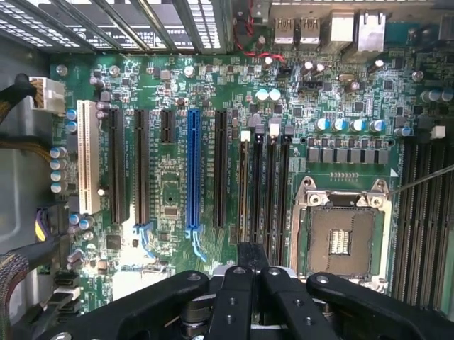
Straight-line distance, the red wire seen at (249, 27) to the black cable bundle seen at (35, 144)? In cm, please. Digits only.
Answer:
17.7
